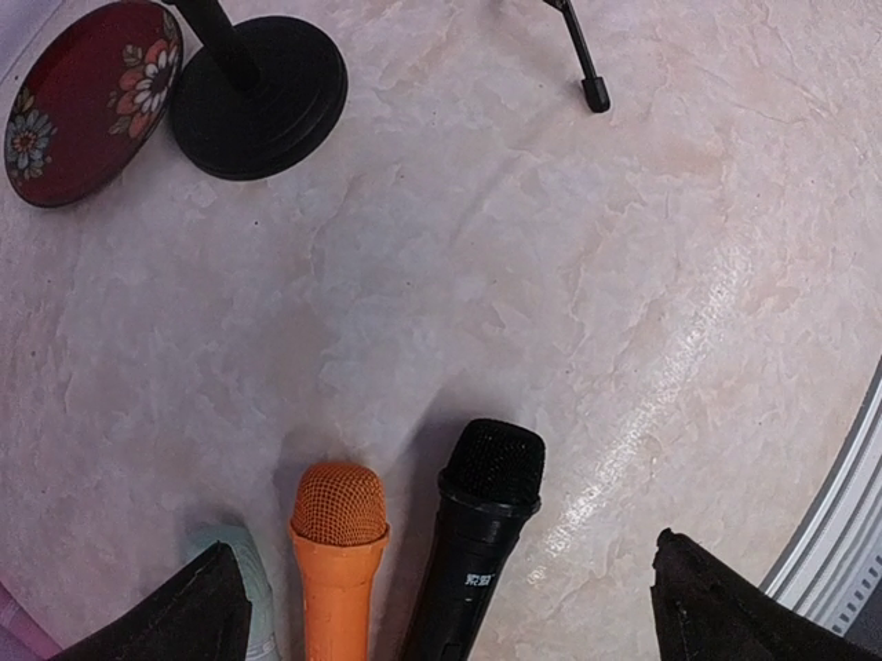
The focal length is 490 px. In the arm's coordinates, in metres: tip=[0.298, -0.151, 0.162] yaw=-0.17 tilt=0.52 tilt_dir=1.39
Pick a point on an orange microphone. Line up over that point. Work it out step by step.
Orange microphone: pixel (338, 529)
Where the gripper would land: (445, 447)
Offset right in the picture: about -0.049 m
Offset up in the picture: about -0.030 m
Picture right, in the arm's axes = (cos(yaw), sin(yaw)) = (cos(-0.17), sin(-0.17)) = (0.986, -0.169)
Picture up, in the arm's axes = (-sin(yaw), cos(yaw)) = (0.169, 0.986)
Move = offset right * picture right + offset up * picture up = -0.049 * (0.986, -0.169) + (-0.030) * (0.169, 0.986) = (-0.053, -0.021) m
Goal = tip + move = (0.298, -0.151) + (-0.053, -0.021) = (0.245, -0.172) m
Distance to move = sqrt((-0.053)^2 + (-0.021)^2) = 0.057 m
Lined up to begin with (within 0.02 m)? 0.057 >= 0.02, so no
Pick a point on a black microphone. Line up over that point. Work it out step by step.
Black microphone: pixel (491, 478)
Where the gripper would land: (445, 447)
Offset right in the picture: about 0.020 m
Offset up in the picture: about -0.007 m
Picture right, in the arm's axes = (cos(yaw), sin(yaw)) = (cos(-0.17), sin(-0.17)) = (0.986, -0.169)
Picture up, in the arm's axes = (-sin(yaw), cos(yaw)) = (0.169, 0.986)
Move = offset right * picture right + offset up * picture up = 0.020 * (0.986, -0.169) + (-0.007) * (0.169, 0.986) = (0.019, -0.010) m
Goal = tip + move = (0.298, -0.151) + (0.019, -0.010) = (0.317, -0.161) m
Distance to move = sqrt(0.019^2 + (-0.010)^2) = 0.021 m
Lined up to begin with (within 0.02 m)? 0.021 >= 0.02, so no
